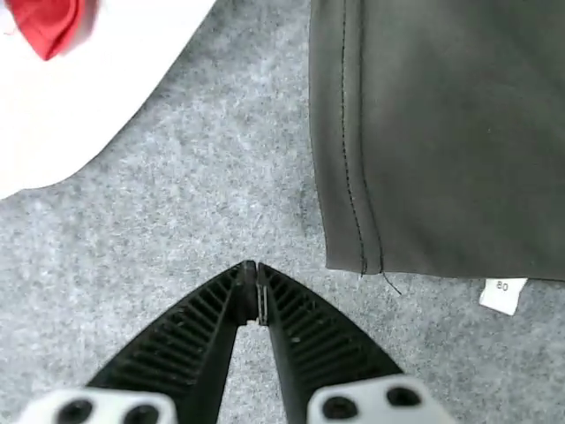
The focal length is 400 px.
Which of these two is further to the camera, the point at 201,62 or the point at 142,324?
the point at 142,324

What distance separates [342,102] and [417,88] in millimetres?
27

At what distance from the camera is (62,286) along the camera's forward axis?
16.7 centimetres

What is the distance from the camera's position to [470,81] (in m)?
0.144

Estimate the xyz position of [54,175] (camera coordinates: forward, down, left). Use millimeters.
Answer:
(149, -12, 80)

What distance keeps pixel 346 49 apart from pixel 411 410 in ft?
0.376

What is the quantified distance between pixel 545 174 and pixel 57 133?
0.180m

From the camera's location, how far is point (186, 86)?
0.147 meters

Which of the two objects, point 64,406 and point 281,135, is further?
point 281,135

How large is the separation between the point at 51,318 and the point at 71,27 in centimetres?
11.6

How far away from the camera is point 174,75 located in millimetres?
147

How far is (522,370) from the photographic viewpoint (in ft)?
0.565

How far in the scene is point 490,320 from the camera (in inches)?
6.60

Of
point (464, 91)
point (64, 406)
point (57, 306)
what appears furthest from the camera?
point (57, 306)

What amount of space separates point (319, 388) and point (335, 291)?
8.8 centimetres

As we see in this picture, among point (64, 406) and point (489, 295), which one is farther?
point (489, 295)

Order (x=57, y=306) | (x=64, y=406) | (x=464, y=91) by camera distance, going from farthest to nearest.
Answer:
1. (x=57, y=306)
2. (x=464, y=91)
3. (x=64, y=406)

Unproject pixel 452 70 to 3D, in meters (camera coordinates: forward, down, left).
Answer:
(0.143, -0.049, -0.064)

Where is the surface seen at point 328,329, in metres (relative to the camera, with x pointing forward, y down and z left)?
(0.096, 0.029, -0.014)

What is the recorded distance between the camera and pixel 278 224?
0.159m

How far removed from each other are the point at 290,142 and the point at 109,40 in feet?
0.235

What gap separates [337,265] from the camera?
162mm

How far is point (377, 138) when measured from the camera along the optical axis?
148 mm
